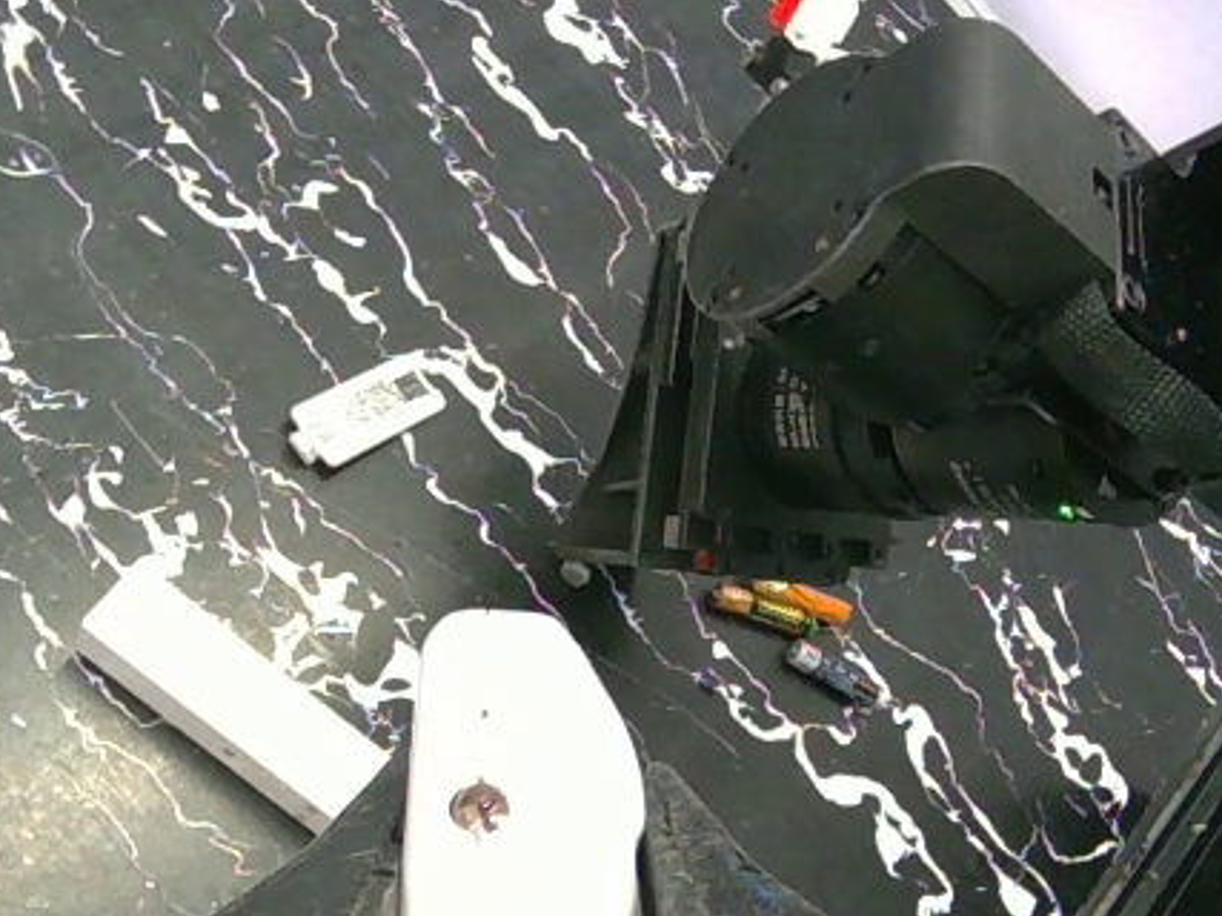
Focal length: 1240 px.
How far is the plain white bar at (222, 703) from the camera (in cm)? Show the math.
True size ≈ 3.0 cm
Opposite edges: (192, 739), (263, 656)
Size in pixels = √((263 - 192)² + (739 - 656)²) = 109 px
Distance = focal length · true size / size in pixels = 1240 · 3.0 / 109 = 34.1 cm
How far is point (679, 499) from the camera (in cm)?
34.9
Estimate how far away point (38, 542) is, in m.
0.365
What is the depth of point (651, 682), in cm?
44.0
